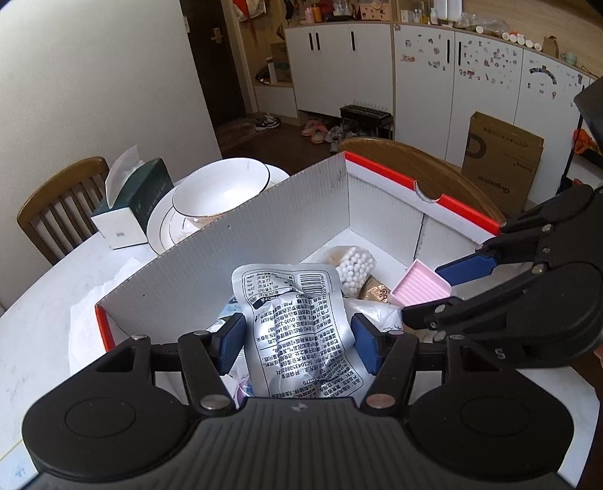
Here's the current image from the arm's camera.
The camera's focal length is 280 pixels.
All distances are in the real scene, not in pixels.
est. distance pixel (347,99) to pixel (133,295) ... 2.121m
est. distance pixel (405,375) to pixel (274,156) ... 2.214m
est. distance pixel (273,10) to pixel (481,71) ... 1.897m
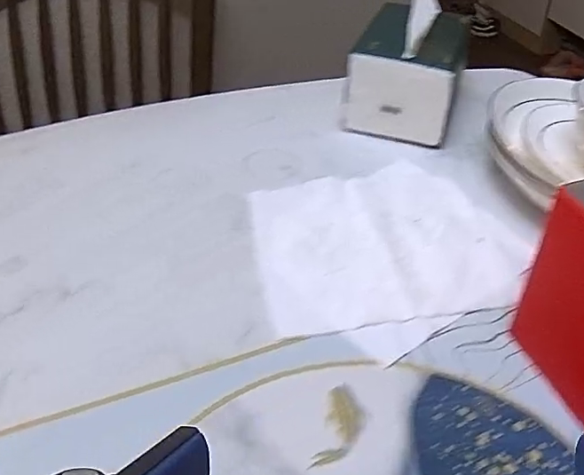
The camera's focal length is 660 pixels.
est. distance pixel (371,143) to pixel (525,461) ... 0.309m
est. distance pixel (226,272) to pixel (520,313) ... 0.183m
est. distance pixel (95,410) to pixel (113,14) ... 0.942m
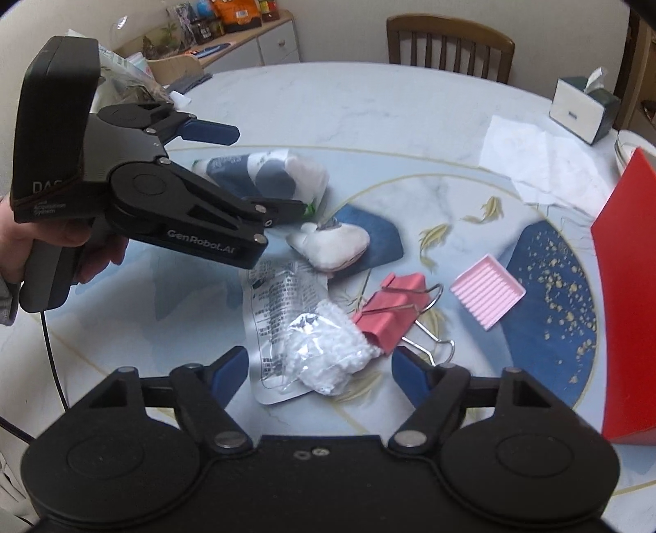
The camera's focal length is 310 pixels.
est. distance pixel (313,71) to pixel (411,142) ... 0.295m
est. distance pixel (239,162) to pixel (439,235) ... 0.164m
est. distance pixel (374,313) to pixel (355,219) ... 0.097m
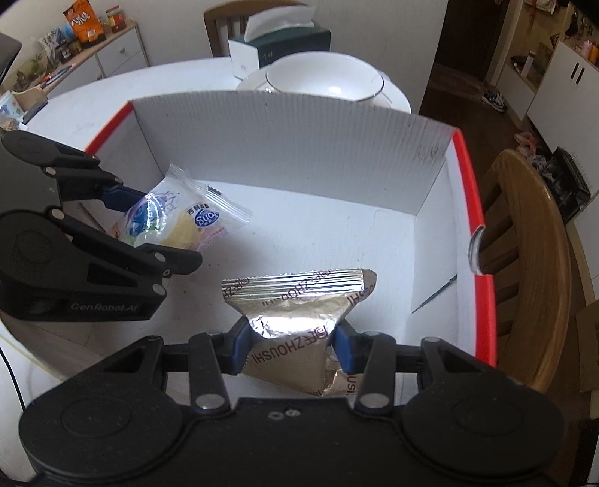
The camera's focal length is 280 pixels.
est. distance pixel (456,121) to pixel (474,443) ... 2.110m
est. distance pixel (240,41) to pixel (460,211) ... 0.388m
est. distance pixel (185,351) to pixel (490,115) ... 2.558m
